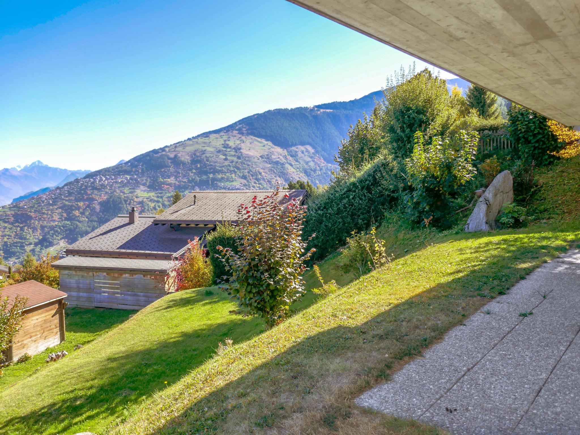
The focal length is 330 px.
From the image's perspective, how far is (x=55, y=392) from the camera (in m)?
7.56

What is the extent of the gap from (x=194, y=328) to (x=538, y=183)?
11.8 m

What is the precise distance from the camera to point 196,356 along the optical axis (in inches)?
313

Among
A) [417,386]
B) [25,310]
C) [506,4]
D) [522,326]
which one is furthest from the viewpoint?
[25,310]

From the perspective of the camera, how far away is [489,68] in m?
4.13

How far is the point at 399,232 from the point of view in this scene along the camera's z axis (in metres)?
11.7

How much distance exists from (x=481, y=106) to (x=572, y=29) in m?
31.1

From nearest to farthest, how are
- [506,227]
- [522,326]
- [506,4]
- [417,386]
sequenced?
[506,4]
[417,386]
[522,326]
[506,227]

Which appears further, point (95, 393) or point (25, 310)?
point (25, 310)

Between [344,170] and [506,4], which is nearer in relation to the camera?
[506,4]

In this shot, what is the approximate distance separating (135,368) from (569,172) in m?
13.9

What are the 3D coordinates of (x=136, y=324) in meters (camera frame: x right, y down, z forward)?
(-5.23, 3.65, 11.28)

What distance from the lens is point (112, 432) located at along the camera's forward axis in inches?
187

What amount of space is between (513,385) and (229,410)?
2.79 meters

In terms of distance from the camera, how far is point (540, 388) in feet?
9.75

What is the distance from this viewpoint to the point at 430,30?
3.03 metres

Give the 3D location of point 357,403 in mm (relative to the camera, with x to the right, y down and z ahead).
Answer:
(629, 1737, 3090)

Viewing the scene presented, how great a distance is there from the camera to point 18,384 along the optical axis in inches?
371

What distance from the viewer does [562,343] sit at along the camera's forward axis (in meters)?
3.75

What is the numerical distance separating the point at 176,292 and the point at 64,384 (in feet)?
21.5

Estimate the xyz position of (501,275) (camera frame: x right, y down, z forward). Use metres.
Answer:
(3.78, 1.05, 5.91)

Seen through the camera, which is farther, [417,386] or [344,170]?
[344,170]

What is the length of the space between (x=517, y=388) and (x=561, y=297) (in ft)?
9.43
